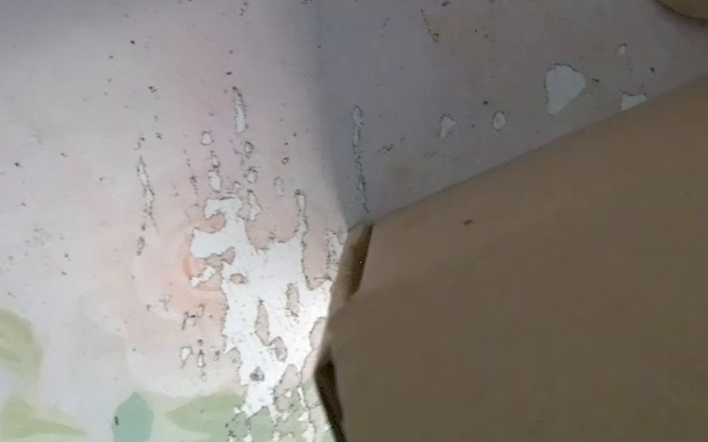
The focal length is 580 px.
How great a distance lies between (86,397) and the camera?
0.883 ft

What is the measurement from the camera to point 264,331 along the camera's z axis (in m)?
0.264

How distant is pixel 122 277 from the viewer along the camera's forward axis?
0.842 ft

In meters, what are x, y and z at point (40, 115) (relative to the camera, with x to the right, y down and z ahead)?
(-0.111, -0.037, 0.241)

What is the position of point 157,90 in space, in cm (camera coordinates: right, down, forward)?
(-7.1, -4.7, 23.9)

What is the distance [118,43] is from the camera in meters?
0.235

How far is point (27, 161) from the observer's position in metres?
0.245

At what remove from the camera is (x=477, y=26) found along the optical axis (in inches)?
9.16

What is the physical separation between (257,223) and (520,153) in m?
0.114

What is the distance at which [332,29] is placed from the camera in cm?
23.3

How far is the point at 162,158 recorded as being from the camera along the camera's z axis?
0.245 meters

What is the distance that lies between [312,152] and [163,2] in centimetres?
7.4

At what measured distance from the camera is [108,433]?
0.273 meters

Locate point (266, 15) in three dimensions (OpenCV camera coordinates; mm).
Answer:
(-32, -74, 232)

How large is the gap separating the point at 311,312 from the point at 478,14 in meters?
0.139

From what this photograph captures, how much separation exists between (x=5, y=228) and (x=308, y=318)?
116 mm

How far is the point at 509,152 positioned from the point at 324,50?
88 millimetres
